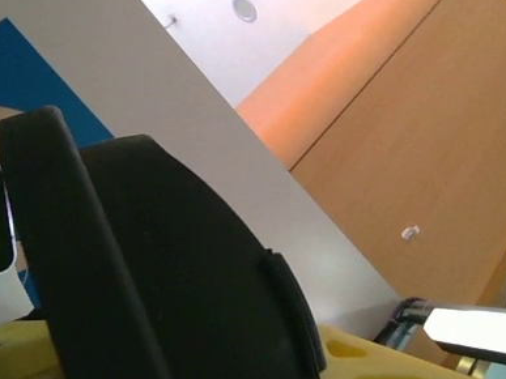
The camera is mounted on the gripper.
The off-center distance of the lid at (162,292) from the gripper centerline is 1.0 centimeters left.
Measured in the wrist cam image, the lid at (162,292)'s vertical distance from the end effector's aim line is 2.7 centimeters up.
